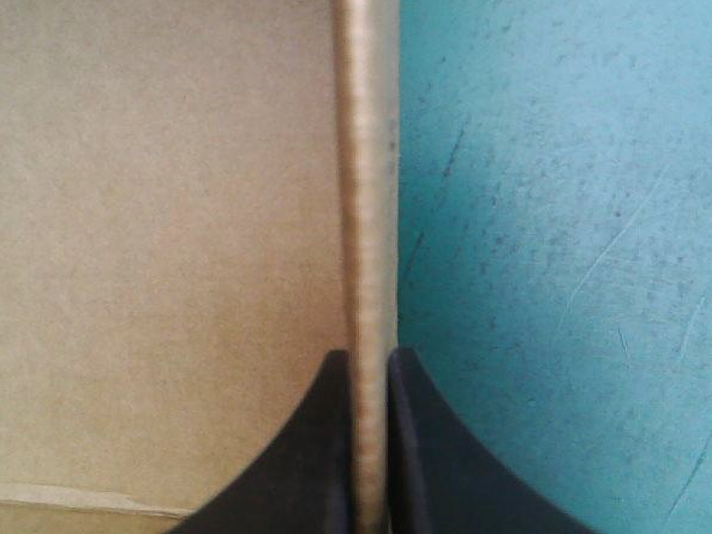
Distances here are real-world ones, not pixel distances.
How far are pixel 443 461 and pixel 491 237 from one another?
0.687ft

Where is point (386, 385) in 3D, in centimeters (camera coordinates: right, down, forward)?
(0.5, 2.0, 10.3)

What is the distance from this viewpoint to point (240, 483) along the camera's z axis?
76 millimetres

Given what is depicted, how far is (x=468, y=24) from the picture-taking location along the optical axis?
29.1 cm

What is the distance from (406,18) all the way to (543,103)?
0.085m

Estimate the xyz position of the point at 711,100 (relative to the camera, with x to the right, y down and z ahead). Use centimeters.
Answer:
(15.5, -7.3, 25.6)

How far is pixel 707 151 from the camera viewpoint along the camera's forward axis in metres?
0.255

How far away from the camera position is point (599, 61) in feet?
0.891

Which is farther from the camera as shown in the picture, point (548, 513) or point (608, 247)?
point (608, 247)

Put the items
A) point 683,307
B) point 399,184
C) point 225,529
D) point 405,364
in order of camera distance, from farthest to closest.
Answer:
1. point 399,184
2. point 683,307
3. point 405,364
4. point 225,529

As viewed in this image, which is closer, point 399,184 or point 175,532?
point 175,532

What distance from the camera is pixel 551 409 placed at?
0.870 ft

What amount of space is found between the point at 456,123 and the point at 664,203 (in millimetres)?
100

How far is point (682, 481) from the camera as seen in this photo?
0.249m

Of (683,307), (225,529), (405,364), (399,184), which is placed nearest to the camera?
(225,529)

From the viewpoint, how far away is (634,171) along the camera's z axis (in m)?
0.263

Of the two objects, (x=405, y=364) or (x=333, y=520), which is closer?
(x=333, y=520)

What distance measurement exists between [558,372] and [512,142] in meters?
0.108

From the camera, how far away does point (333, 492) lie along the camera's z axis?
7.3 cm

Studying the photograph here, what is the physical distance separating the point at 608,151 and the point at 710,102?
1.81 inches

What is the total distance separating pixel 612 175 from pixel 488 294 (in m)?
0.077

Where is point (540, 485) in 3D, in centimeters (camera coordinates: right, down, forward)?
(8.0, 9.5, 26.4)

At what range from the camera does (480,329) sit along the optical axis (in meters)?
0.277
